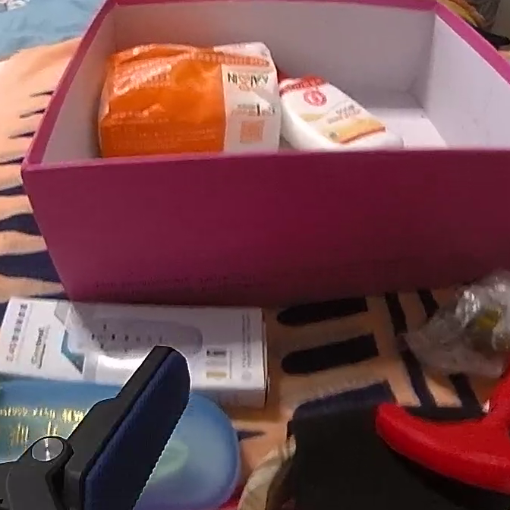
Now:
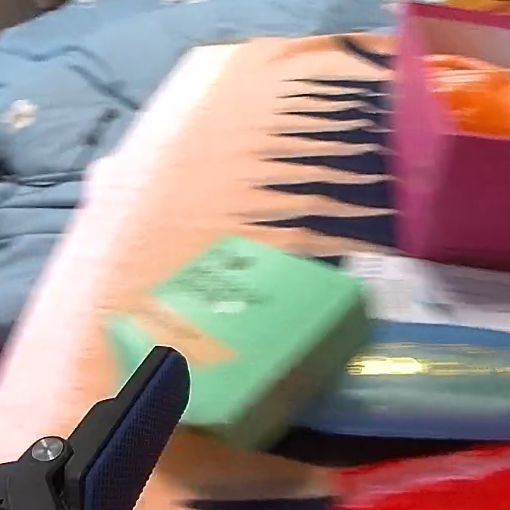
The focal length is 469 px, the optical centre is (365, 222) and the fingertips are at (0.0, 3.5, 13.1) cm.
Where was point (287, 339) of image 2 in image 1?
out of view
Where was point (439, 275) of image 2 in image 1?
[82, 319]
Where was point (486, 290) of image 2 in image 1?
[138, 332]
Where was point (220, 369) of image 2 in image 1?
out of view
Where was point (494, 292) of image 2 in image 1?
[149, 334]
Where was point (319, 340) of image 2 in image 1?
out of view
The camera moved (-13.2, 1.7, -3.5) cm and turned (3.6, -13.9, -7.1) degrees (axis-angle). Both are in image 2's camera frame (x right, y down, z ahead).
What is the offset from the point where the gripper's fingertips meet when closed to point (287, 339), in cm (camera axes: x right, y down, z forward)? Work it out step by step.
In image 1: out of view, so can't triangulate
Depth by eye ≈ 17.7 cm
Right of the camera ≈ -3.1 cm
Down from the camera ≈ 4.6 cm
Offset = (right, down, depth) − fingertips = (-3.1, 4.6, 17.7) − (0.0, 3.5, 13.1) = (-3.1, 1.1, 4.6) cm
Would closing now pinch that exact spot? no
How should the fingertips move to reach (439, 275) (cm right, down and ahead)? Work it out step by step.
In image 1: (82, 319)
Lens distortion: too large to triangulate
Depth by eye ≈ 25.9 cm
Right of the camera = (x − centre x) × depth ÷ focal length = (439 − 365) × 25.9 ÷ 469 = 4.1 cm
Down from the camera = (y − centre y) × depth ÷ focal length = (275 − 222) × 25.9 ÷ 469 = 2.9 cm
Offset = (right, down, depth) − fingertips = (4.1, 2.9, 25.9) − (0.0, 3.5, 13.1) = (4.1, -0.6, 12.8) cm
Would closing now pinch that exact spot? no
